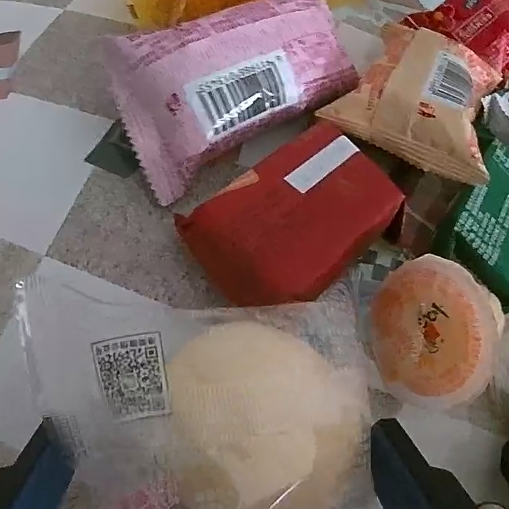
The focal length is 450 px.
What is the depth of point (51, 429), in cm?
10.4
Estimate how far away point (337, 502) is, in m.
0.111
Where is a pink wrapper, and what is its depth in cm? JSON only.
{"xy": [196, 88], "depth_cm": 13.1}
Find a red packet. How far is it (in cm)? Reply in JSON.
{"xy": [277, 236], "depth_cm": 12.6}
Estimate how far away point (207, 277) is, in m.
0.147
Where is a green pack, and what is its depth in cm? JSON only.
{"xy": [493, 230], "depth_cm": 13.9}
